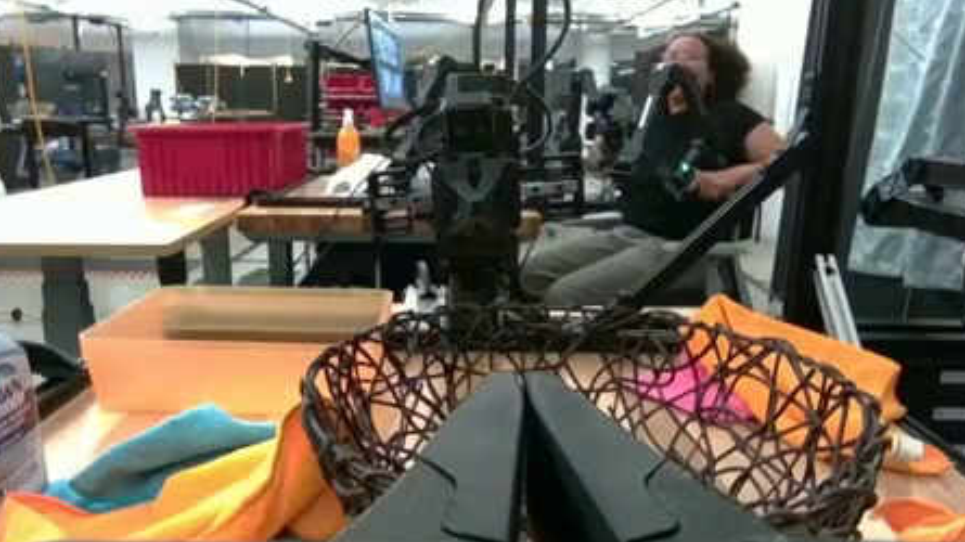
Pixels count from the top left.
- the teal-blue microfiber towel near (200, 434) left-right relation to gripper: left
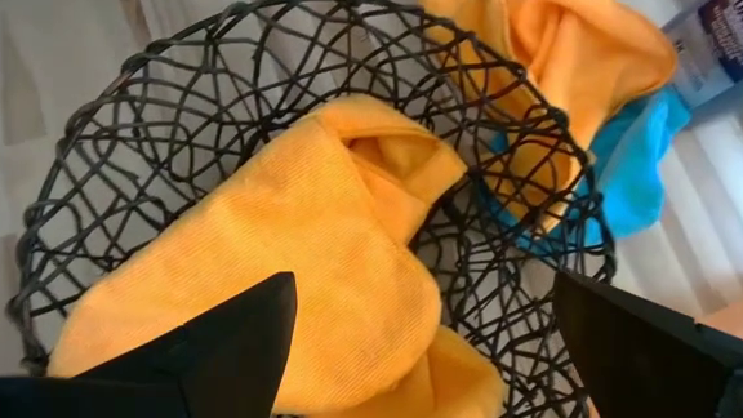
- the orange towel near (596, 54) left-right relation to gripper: right
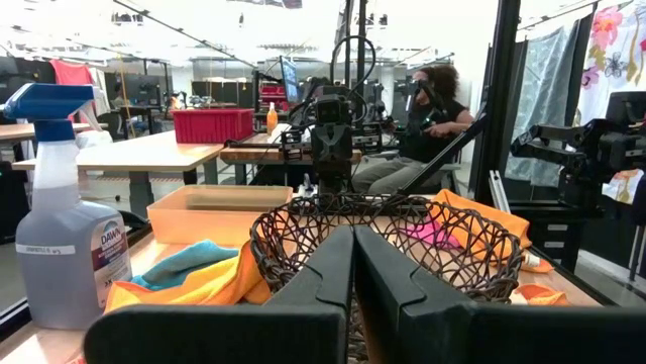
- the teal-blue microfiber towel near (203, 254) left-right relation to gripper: left
